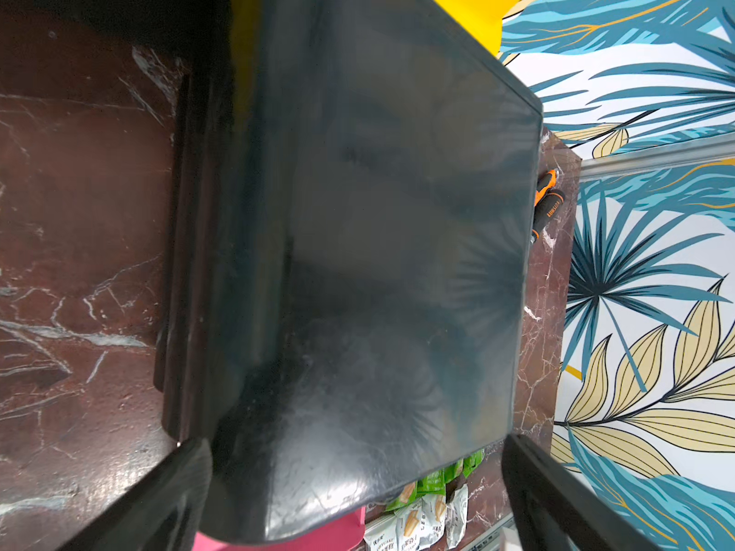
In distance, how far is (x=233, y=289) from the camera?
0.322 feet

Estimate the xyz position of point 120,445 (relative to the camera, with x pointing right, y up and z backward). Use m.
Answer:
(-0.181, -0.116, -0.217)

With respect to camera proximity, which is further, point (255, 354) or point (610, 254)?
point (610, 254)

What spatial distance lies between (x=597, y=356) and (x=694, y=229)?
0.977 feet

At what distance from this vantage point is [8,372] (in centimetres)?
18.0

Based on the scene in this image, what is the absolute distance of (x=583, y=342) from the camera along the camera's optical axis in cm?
74.8

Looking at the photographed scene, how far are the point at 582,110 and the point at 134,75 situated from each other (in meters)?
0.658

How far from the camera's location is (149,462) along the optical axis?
0.752ft

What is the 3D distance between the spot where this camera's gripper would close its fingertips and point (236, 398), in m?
0.041

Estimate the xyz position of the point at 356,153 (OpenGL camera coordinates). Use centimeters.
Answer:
(-0.5, 4.5, -12.0)

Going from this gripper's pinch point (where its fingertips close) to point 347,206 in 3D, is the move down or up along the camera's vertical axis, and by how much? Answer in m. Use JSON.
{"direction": "up", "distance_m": 0.075}

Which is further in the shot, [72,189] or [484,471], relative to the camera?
[484,471]

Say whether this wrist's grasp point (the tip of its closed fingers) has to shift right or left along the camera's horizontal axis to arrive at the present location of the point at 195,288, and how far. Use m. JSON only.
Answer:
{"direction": "left", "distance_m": 0.057}

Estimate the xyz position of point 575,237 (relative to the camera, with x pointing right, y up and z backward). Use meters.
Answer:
(0.509, 0.089, -0.781)

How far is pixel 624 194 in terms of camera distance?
713 millimetres

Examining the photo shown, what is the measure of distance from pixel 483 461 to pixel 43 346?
602 mm

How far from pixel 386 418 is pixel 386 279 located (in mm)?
54

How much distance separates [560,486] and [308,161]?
4.39 inches

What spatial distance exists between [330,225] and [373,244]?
2.1cm

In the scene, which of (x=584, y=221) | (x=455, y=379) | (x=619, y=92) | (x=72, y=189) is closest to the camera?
(x=455, y=379)

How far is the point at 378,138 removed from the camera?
126 millimetres

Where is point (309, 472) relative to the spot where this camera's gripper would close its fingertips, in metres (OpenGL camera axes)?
(-0.017, -0.015, -0.013)

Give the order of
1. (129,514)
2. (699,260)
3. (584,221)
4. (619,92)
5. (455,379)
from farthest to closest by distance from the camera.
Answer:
(584,221), (699,260), (619,92), (455,379), (129,514)

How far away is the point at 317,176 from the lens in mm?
110

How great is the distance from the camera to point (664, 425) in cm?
63.0

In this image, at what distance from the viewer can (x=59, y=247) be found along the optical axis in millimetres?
190
